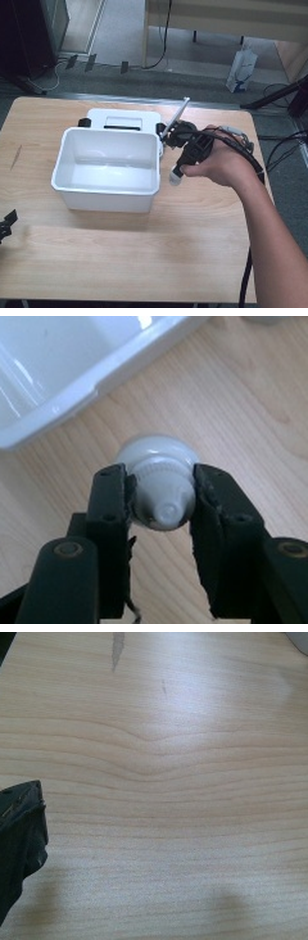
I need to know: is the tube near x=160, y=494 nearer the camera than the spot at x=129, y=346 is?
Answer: yep
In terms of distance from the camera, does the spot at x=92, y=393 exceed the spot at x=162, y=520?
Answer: yep
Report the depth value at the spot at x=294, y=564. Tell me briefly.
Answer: 6.8cm.
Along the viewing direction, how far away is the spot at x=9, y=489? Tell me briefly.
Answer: Somewhere near 25.0cm.
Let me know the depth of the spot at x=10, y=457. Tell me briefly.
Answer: 24.9cm from the camera.
